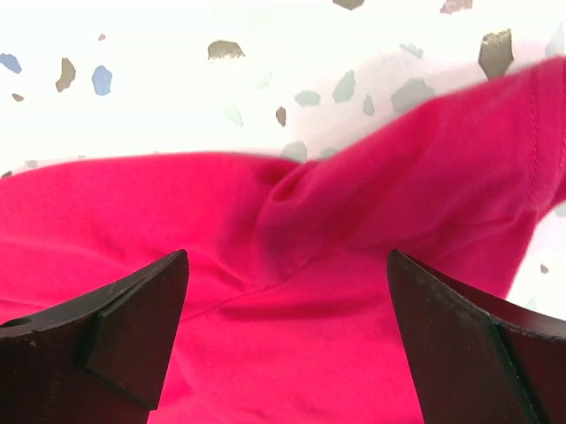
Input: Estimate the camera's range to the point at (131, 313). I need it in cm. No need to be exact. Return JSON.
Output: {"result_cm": 10}
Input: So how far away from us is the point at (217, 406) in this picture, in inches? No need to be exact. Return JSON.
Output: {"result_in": 8}
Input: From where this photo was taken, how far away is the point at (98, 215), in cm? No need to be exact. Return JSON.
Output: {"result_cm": 19}
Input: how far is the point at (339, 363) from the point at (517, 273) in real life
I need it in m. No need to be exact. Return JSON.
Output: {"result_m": 0.10}
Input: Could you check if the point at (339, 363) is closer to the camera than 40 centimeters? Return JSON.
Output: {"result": true}
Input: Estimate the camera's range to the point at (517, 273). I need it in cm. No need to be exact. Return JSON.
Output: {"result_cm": 17}
